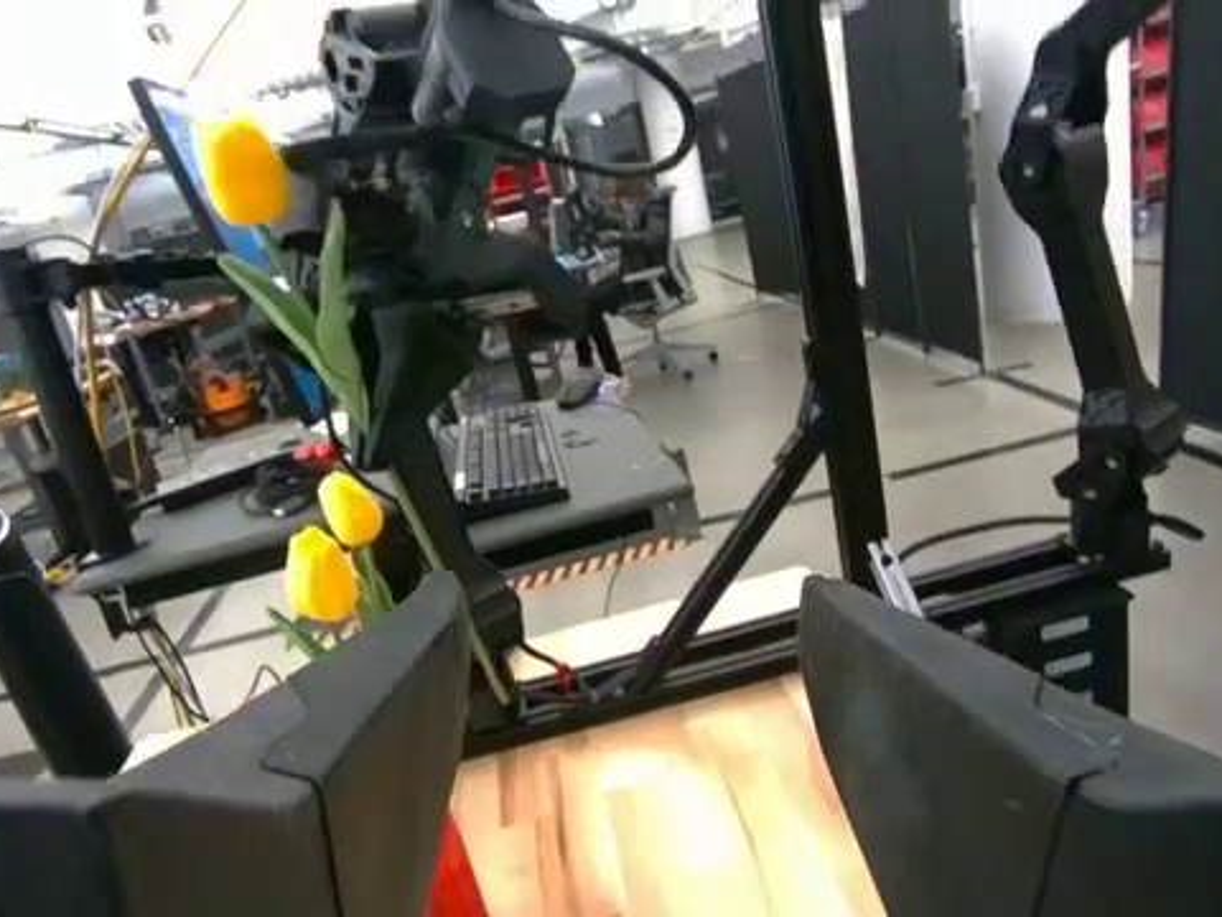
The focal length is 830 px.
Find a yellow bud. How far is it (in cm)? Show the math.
Position in the image: (355, 513)
Edges: (334, 475), (368, 543)
Size in pixels = sqrt((368 - 334)**2 + (543 - 475)**2) = 76 px
Actual size ~ 4.6 cm
Depth = focal length * actual size / size in pixels = 830 * 4.6 / 76 = 50.2 cm
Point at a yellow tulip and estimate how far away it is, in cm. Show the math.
Position in the image: (240, 164)
Edges: (229, 121), (259, 224)
Size in pixels = sqrt((259 - 229)**2 + (224 - 121)**2) = 107 px
Actual size ~ 4.2 cm
Depth = focal length * actual size / size in pixels = 830 * 4.2 / 107 = 32.6 cm
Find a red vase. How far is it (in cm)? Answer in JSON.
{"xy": [456, 874], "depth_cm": 52.0}
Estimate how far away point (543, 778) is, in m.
0.70
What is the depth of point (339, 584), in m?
0.41
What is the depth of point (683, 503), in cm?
108.3
